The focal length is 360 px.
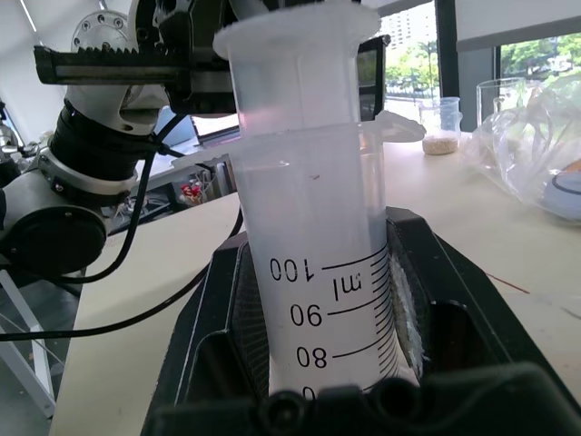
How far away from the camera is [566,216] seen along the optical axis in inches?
13.70

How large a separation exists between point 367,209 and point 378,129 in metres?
0.016

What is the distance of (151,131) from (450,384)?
0.801 feet

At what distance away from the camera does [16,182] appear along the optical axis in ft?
0.820

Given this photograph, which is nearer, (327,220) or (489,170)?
(327,220)

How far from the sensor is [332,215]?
2.79 inches

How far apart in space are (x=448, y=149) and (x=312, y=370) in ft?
2.224

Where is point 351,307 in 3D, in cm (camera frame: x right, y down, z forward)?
(1.4, 1.9, 7.5)

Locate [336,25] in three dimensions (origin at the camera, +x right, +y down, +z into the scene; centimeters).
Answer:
(1.0, -3.7, 6.9)

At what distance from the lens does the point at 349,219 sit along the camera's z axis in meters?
0.072

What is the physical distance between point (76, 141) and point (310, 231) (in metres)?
0.227

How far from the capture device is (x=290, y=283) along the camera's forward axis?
0.074m

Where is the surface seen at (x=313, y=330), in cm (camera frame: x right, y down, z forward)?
(0.6, 2.4, 7.7)

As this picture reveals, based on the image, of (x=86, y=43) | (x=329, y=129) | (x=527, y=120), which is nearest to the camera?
(x=329, y=129)

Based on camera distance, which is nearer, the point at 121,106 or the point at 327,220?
the point at 327,220

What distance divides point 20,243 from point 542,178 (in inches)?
19.92

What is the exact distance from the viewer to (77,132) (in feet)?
0.771

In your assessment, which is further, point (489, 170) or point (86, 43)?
point (489, 170)

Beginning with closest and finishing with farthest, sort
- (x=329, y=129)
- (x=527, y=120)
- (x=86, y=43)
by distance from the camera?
1. (x=329, y=129)
2. (x=86, y=43)
3. (x=527, y=120)

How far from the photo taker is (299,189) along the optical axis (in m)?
0.070

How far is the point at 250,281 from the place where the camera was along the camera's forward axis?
7.6 centimetres

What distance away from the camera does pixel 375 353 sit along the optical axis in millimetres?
81
